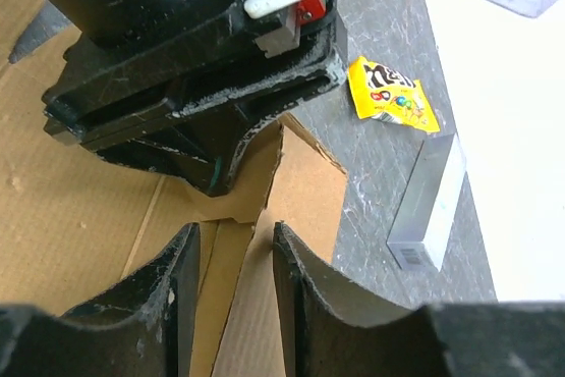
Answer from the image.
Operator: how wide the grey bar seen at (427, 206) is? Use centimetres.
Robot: About 5.5 cm.
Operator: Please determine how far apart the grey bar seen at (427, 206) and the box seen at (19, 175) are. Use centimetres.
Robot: About 36.1 cm.
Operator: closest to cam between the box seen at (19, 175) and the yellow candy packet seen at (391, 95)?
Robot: The box.
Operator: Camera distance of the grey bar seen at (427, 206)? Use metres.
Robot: About 0.396 m.
